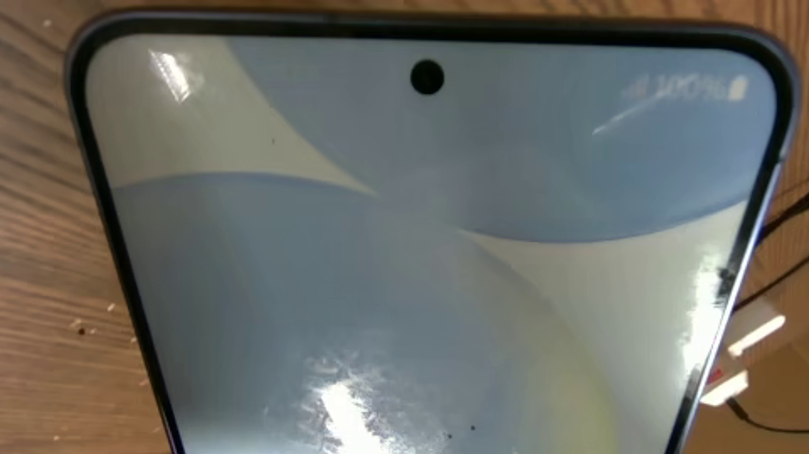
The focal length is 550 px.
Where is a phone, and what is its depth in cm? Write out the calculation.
Position in the image: (433, 207)
Edge pixels: (129, 306), (726, 315)
Size in the image = √((726 - 129)² + (315 - 306)²) = 597 px
Physical size ≈ 7.5 cm
Depth = focal length × physical size / size in the image = 550 × 7.5 / 597 = 6.9 cm
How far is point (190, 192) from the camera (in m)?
0.062
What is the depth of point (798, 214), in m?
0.356
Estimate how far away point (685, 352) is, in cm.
7.0
